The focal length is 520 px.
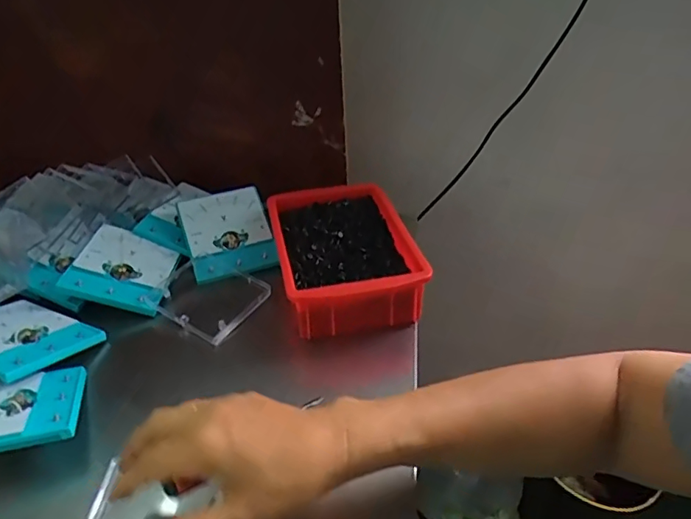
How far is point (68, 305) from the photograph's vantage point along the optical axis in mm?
528

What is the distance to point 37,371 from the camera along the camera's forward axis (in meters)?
0.448

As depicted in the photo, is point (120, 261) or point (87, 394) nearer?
point (87, 394)

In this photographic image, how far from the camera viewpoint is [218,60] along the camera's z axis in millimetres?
599

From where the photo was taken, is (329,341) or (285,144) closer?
(329,341)

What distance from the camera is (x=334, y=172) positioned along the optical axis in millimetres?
658

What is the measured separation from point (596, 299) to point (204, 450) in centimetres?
97.5

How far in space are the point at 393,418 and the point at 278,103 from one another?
0.422 m

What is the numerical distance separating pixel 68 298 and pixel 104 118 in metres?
0.254

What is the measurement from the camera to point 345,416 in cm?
32.2

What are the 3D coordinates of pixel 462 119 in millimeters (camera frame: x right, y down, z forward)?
(151, -182, 680)

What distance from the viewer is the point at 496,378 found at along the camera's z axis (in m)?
0.353

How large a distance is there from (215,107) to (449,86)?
280 mm

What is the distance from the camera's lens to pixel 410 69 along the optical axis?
1.962ft

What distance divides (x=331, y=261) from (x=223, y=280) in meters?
0.120

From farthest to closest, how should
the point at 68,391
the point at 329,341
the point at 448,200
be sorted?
the point at 448,200
the point at 329,341
the point at 68,391

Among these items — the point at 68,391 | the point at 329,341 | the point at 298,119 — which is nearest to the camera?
the point at 68,391

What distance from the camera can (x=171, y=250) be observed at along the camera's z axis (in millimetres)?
590

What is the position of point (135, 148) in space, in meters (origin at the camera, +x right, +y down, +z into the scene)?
(-0.272, -0.144, 0.680)

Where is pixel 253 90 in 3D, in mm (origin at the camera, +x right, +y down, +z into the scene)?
(-108, -197, 613)

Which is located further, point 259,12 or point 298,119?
point 298,119

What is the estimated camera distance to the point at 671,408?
0.284 m

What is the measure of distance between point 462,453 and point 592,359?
0.112 metres
